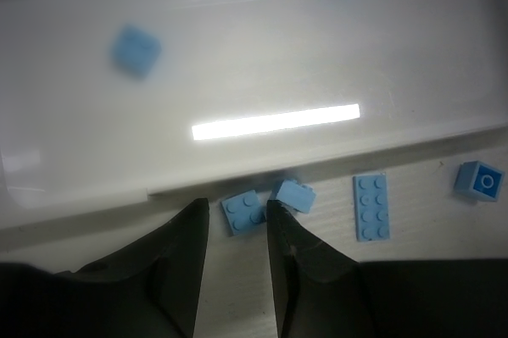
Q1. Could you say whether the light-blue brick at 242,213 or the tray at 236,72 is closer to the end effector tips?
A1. The light-blue brick.

